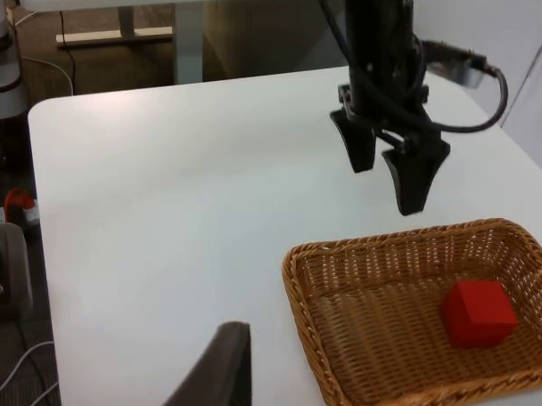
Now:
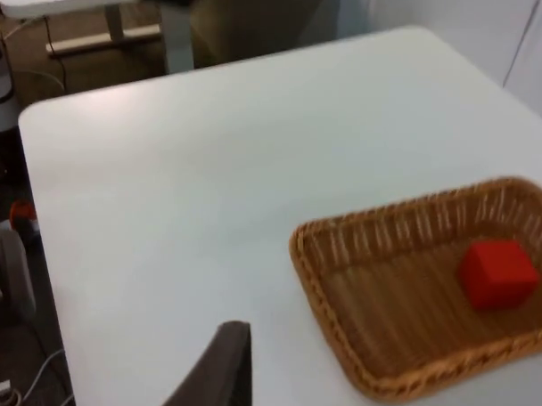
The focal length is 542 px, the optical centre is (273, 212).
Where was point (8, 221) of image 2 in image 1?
[2, 208]
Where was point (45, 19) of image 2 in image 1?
[60, 11]
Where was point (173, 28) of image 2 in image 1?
[185, 33]
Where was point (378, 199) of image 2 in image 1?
[371, 228]
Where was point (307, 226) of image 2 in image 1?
[301, 249]
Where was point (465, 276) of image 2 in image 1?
[448, 312]
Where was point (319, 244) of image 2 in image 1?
[311, 267]
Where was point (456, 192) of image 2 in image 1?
[446, 229]
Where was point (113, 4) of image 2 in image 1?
[127, 5]
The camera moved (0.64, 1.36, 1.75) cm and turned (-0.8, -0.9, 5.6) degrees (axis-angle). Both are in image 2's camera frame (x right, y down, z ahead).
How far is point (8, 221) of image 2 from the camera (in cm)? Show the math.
Same point in image 1: (2, 208)
Lens distortion: small
With the camera's turn undone = (2, 208) rotated by (0.8, 0.9, -5.6) degrees = (13, 226)
Disparity in x = 13 - 8 = 5 px, too small to triangulate
Depth ≈ 157.2 cm
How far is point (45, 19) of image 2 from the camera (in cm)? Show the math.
Same point in image 1: (60, 11)
Lens distortion: small
With the camera's turn undone = (60, 11) rotated by (0.8, 0.9, -5.6) degrees = (50, 25)
Disparity in y = 25 - 19 = 6 px, too small to triangulate
Depth ≈ 239.7 cm
